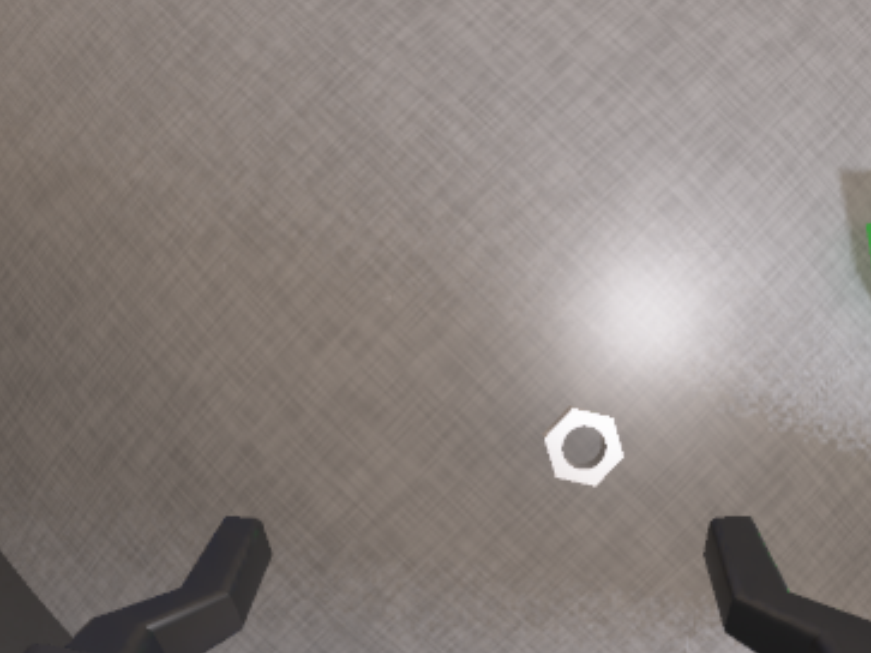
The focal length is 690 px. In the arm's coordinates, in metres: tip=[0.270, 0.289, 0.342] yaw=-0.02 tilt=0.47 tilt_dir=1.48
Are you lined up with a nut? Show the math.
Nut: pixel (598, 462)
Spot straight below the gripper: (500, 411)
Offset right in the picture ≈ 0.054 m
Offset up in the picture ≈ -0.027 m
Picture right, in the arm's axes = (cos(yaw), sin(yaw)) = (cos(-0.02), sin(-0.02)) = (1.000, -0.020)
Picture up, in the arm's axes = (-sin(yaw), cos(yaw)) = (0.020, 1.000)
Move = offset right · picture right + offset up · picture up = 0.054 · (1.000, -0.020) + (-0.027) · (0.020, 1.000) = (0.053, -0.028) m
Goal = tip + move = (0.270, 0.289) + (0.053, -0.028) = (0.323, 0.261) m
Distance to move = √(0.053² + (-0.028)²) = 0.060 m
Lined up (within 0.02 m)? 0.060 ≥ 0.02, so no
